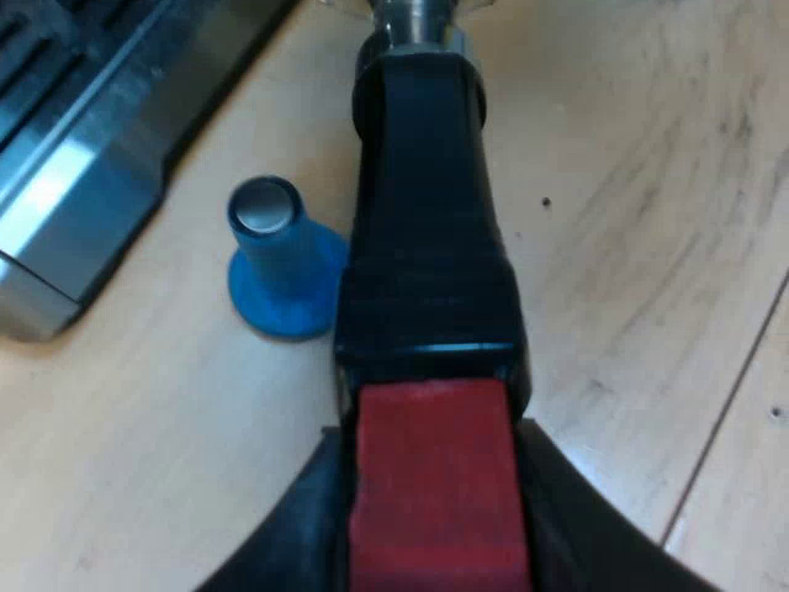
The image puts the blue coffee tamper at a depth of 26 cm.
